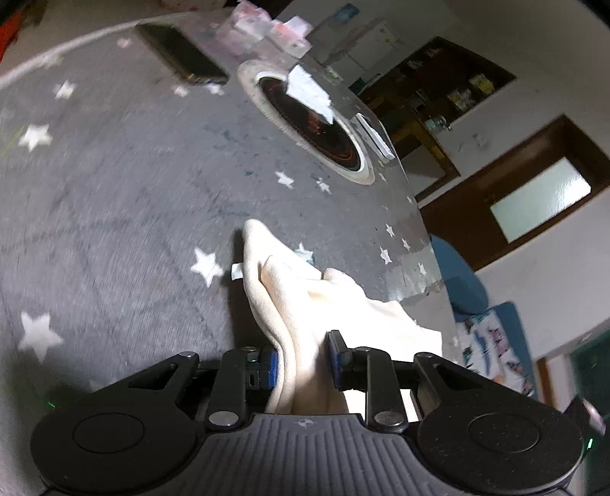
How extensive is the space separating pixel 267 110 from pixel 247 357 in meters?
0.34

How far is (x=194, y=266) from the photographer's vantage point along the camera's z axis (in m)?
0.16

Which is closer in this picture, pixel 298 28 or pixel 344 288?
pixel 344 288

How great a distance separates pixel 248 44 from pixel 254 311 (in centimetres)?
58.7

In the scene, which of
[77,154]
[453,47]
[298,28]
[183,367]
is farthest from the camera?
[453,47]

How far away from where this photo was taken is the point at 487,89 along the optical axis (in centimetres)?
223.6

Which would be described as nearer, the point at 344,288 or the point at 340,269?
the point at 344,288

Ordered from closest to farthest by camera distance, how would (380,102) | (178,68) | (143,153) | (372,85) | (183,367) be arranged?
(183,367), (143,153), (178,68), (380,102), (372,85)

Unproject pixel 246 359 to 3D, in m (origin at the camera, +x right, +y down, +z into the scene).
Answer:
(-0.022, 0.034, 0.099)

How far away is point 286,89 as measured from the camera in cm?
44.3

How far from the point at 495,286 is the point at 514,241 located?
37.0 centimetres

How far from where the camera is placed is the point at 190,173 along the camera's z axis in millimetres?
192

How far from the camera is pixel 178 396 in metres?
0.07

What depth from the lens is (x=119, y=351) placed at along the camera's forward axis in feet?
0.36

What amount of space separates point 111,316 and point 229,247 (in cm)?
9.4

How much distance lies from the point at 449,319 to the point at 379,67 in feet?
15.67

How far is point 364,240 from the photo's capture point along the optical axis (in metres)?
0.34

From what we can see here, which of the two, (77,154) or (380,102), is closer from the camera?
(77,154)

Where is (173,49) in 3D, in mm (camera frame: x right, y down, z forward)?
(-165, -271, 243)

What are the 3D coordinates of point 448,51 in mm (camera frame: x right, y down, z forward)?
(2140, -3261, 2922)

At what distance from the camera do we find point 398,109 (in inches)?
81.07

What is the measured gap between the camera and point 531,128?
1701 millimetres

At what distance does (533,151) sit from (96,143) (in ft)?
9.37
